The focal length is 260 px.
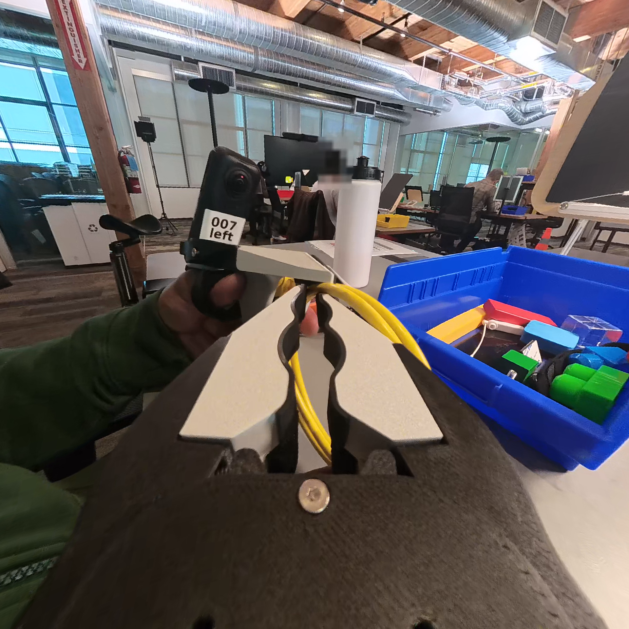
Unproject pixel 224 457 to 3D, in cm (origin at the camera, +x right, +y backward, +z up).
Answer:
(-2.1, -6.1, -3.3)

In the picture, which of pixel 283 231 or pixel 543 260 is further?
pixel 283 231

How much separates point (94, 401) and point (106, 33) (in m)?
5.578

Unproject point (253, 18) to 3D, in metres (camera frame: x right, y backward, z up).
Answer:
(-0.821, -3.545, 3.976)

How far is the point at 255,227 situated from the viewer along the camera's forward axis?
4.183 meters

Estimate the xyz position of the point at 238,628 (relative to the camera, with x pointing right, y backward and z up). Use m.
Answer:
(-0.011, -0.037, -0.044)

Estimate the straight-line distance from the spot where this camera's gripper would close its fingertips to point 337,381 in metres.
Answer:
0.082

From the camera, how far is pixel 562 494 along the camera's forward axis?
180mm

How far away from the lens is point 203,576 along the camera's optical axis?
0.041m

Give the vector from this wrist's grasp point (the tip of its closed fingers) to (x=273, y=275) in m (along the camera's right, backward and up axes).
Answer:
(-0.023, -0.005, 0.009)

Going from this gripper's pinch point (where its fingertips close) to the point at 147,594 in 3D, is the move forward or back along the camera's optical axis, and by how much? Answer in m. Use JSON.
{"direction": "back", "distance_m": 0.114}

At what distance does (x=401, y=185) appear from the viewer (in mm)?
2869

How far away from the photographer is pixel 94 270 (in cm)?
313.3

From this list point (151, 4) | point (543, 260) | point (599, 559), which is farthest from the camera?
point (151, 4)

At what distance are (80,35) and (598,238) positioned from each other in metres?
6.548

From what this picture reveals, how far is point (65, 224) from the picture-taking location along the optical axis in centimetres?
299.6

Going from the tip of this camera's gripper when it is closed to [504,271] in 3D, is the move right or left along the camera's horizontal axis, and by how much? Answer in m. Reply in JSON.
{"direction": "right", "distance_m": 0.311}

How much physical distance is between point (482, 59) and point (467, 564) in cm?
684.2

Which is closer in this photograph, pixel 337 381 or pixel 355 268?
pixel 337 381

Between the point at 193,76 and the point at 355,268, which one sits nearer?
the point at 355,268

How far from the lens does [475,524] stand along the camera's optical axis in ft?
0.155

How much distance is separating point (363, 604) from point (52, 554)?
0.189 m

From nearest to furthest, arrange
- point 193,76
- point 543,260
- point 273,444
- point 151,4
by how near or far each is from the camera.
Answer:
point 273,444
point 543,260
point 151,4
point 193,76

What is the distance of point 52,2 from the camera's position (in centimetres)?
180.3

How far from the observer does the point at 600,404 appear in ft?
0.719

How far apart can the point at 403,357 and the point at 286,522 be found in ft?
0.193

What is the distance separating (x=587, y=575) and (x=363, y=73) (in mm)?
6328
